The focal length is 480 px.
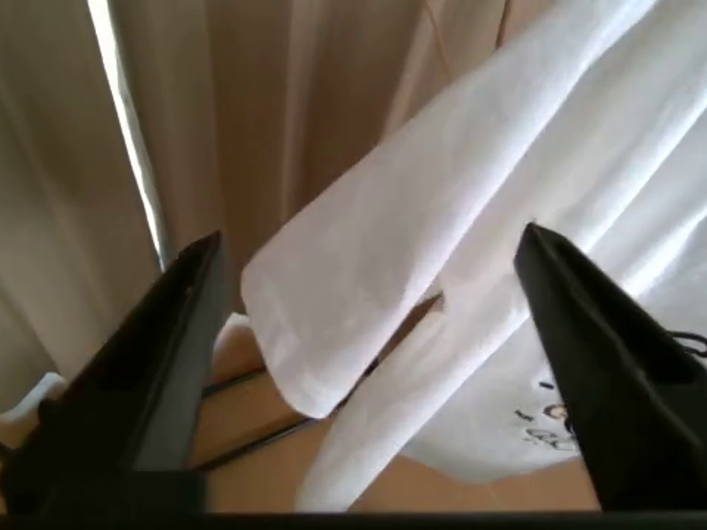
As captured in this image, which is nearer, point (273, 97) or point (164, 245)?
point (273, 97)

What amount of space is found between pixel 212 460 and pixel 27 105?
2.690ft

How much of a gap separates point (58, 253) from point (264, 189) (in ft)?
1.112

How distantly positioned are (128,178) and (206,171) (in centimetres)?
13.4

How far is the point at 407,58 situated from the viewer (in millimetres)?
676

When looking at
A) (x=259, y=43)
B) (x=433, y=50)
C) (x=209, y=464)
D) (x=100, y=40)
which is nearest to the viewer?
(x=100, y=40)

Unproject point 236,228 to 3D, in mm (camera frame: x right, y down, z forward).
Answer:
(-228, -70, 913)

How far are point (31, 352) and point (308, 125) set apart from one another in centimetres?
67.6

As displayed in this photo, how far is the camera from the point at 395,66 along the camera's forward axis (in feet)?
2.262

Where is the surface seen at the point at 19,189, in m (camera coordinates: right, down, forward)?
(-0.433, -0.098, 0.596)

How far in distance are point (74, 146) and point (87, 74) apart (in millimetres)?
121

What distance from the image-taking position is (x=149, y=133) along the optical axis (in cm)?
58.0

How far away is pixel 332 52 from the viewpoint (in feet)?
2.240

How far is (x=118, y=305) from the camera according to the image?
0.925m

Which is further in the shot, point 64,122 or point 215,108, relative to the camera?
point 215,108

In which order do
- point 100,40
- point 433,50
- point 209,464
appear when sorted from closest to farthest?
point 100,40, point 433,50, point 209,464

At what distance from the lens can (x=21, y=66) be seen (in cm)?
48.3

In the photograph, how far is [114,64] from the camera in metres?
0.500

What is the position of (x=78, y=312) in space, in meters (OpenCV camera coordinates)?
(-0.503, 0.088, 0.845)

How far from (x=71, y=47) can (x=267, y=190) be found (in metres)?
0.377

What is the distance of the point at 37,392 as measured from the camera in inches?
39.86

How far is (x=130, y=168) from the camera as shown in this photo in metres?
0.619

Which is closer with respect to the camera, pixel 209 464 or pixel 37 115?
pixel 37 115
